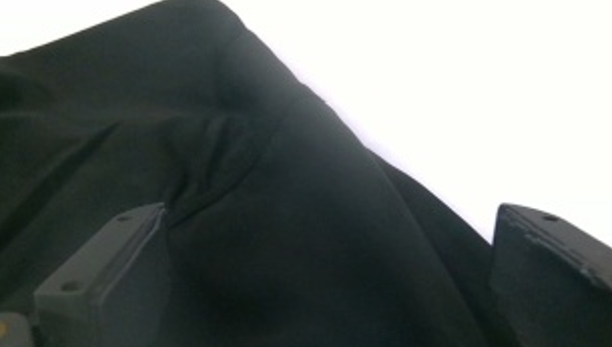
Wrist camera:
the surface at (125, 131) depth: 7 in
the fabric near (249, 261) camera depth: 6 in
the surface at (161, 103)/the surface at (59, 15) farther from lens: the surface at (59, 15)
the surface at (191, 53)/the surface at (342, 159) farther from lens: the surface at (191, 53)
